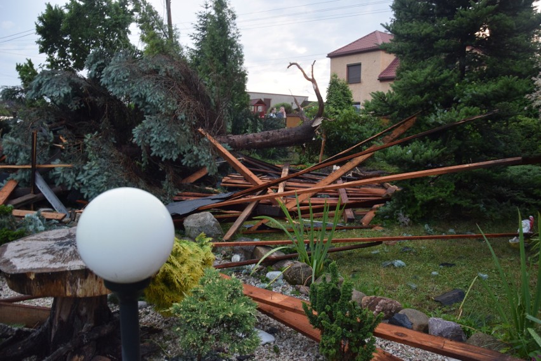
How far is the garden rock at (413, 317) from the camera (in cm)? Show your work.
Opposite edges: (398, 312), (428, 322)
Physical size ≈ 23.2 cm
Size in the image = √((428 − 398)² + (322 − 312)²) = 32 px
Focal length ≈ 410 px
Distance = focal length × physical size / size in the image = 410 × 23.2 / 32 = 297.2 cm
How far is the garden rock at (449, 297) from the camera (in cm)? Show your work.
Opposite edges: (434, 301), (464, 291)
Physical size ≈ 27.4 cm
Size in the image = √((464 − 434)² + (301 − 291)²) = 32 px
Distance = focal length × physical size / size in the image = 410 × 27.4 / 32 = 351.1 cm
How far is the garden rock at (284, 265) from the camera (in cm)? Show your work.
Opposite edges: (272, 269), (294, 260)
Physical size ≈ 24.9 cm
Size in the image = √((294 − 272)² + (269 − 260)²) = 24 px
Distance = focal length × physical size / size in the image = 410 × 24.9 / 24 = 425.4 cm
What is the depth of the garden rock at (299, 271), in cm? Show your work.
Opposite edges: (283, 273), (312, 273)
Physical size ≈ 27.7 cm
Size in the image = 312 − 283 = 29 px
Distance = focal length × physical size / size in the image = 410 × 27.7 / 29 = 391.6 cm
